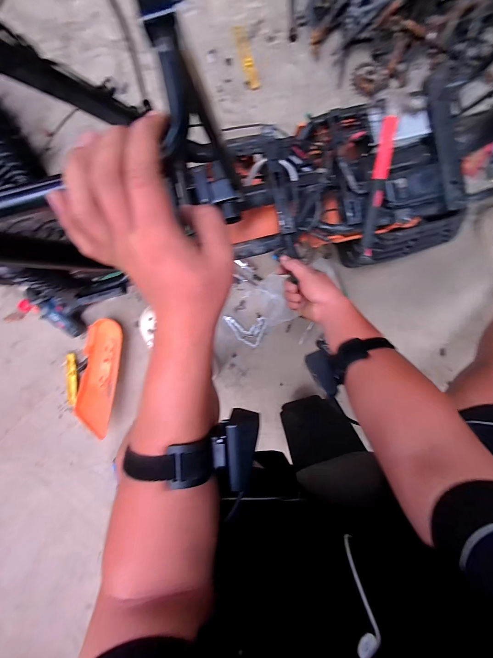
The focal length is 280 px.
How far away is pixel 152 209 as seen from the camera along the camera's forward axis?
0.180m

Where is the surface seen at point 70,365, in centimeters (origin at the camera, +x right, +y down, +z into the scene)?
(-52.9, 10.8, 83.5)

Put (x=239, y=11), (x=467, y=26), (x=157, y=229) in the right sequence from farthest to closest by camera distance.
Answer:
(x=239, y=11) > (x=467, y=26) > (x=157, y=229)

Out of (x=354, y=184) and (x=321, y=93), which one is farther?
(x=321, y=93)

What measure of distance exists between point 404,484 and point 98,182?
36.7 centimetres

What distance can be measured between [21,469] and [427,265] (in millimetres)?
1363

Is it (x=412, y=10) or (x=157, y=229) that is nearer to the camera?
(x=157, y=229)

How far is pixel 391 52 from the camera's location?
0.711m

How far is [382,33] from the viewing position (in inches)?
27.23

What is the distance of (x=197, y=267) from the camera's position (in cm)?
19.9

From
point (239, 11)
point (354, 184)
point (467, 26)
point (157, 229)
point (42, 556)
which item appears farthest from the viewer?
point (42, 556)

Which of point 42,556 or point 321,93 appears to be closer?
point 321,93

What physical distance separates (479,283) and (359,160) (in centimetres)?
57.4

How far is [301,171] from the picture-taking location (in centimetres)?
53.5

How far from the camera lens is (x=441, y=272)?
0.816 m

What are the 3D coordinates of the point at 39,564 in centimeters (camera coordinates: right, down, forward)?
(-66.0, 75.1, 88.7)

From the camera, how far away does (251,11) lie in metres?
0.738

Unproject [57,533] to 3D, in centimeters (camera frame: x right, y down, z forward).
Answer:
(-61.2, 66.2, 89.9)

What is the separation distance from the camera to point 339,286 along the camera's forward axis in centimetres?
79.8

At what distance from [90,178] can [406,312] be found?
0.885 m

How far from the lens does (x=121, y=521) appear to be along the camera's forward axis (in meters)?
0.232

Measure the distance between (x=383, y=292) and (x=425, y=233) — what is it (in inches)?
10.21

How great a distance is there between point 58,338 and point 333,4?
3.701ft
